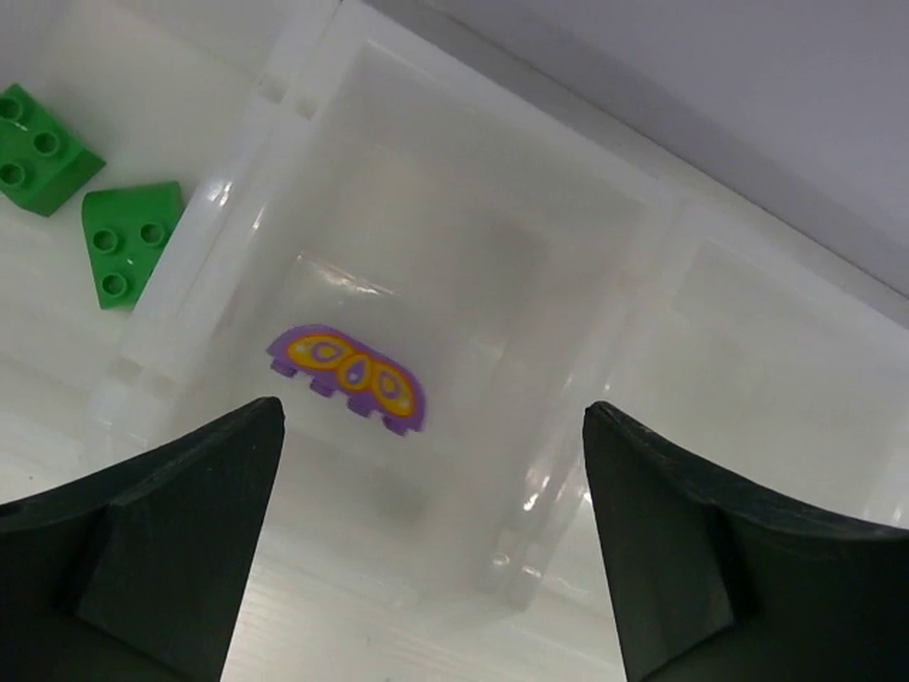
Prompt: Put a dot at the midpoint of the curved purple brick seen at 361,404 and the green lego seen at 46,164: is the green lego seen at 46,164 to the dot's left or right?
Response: left

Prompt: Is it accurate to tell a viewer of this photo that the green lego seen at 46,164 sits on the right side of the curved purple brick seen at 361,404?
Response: no

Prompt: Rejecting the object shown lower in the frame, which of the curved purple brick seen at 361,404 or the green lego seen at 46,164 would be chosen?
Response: the green lego

